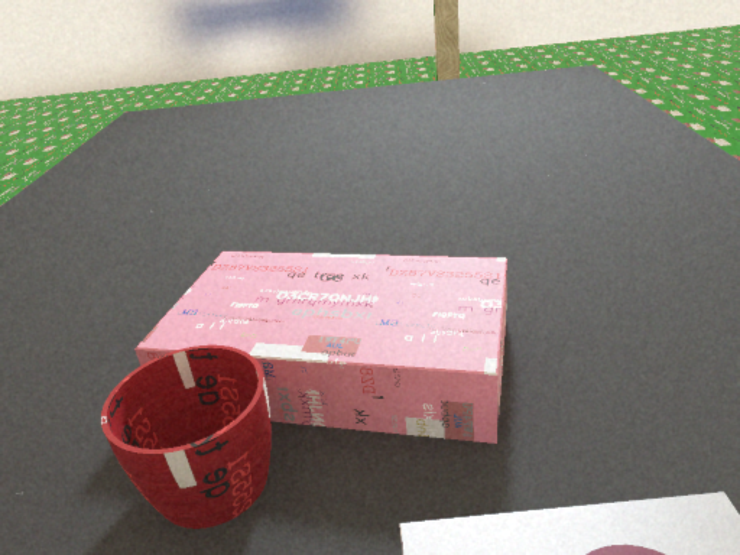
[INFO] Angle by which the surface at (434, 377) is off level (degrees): 89
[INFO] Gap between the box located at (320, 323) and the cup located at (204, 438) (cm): 0.7
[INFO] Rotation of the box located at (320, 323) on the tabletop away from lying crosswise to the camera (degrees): 13
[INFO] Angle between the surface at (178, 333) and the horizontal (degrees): 0
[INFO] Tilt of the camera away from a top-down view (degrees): 60
